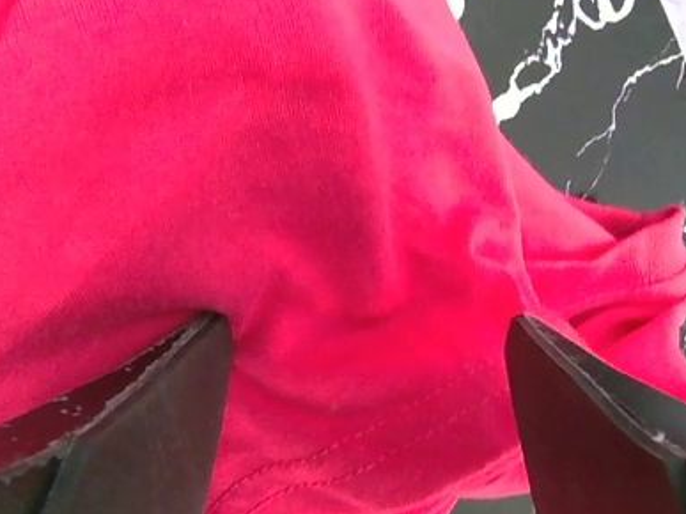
Question: Estimate the camera's range to the red hem at (181, 73). Report lengths in mm. Roughly is fine. Tell me briefly.
Answer: Maybe 117mm.

Question: Distance of the spot at (323, 266) from the lens, in mm? Roughly is fine. Answer in a sentence.
Answer: The spot at (323, 266) sits about 137mm away.

Question: The spot at (158, 397) and the spot at (250, 305): which one is nearer to the camera? Tell me briefly.
Answer: the spot at (158, 397)

Question: From this vantage point, how far off is the spot at (224, 435), in mm? Roughly is fine. Tell me briefly.
Answer: 145mm from the camera.

Question: Say how far the red hem at (181, 73) is from the spot at (323, 266). Report lengths in mm. Roughly is fine. Answer in a sentence.
Answer: It's about 45mm.

Question: 250mm — is the spot at (158, 59) closer than that to the camera?
Answer: yep

Question: I'd like to know the distance between the spot at (158, 59) and the spot at (158, 397). Report lengths in mm. Roughly is fine. Answer in a sentence.
Answer: They're about 55mm apart.

